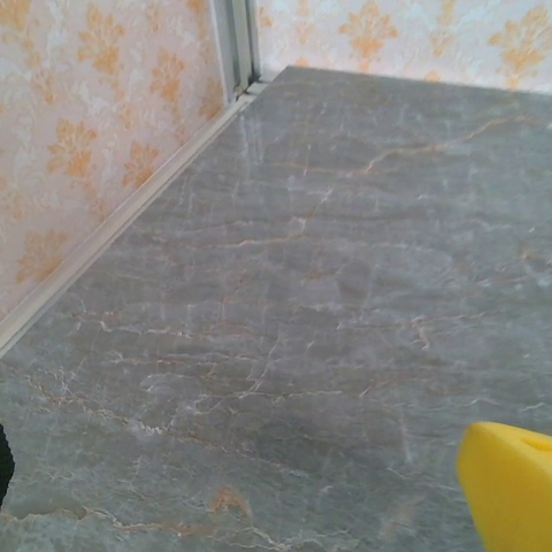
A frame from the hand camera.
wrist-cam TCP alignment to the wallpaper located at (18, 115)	16 cm left and 4 cm up.
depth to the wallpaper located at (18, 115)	33 cm.
